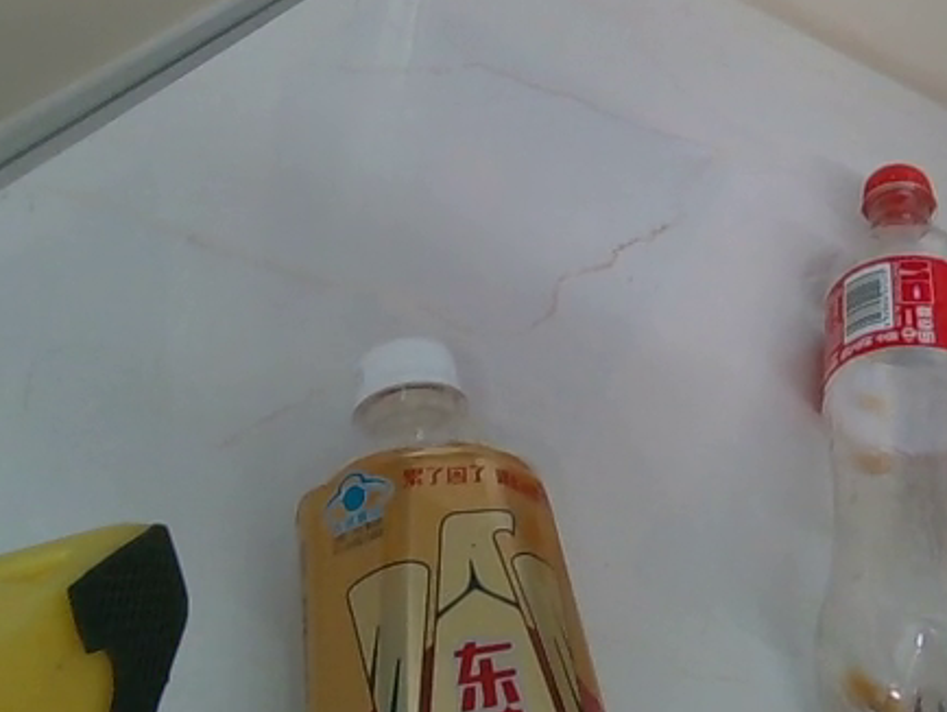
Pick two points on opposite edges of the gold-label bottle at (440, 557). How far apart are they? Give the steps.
Real size ≈ 6.2 cm
Edge pixels: (301, 563), (564, 552)
Size in the image = √((564 - 301)² + (563 - 552)²) = 263 px
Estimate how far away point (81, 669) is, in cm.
7.8
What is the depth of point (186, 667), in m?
0.215
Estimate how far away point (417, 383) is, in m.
0.239
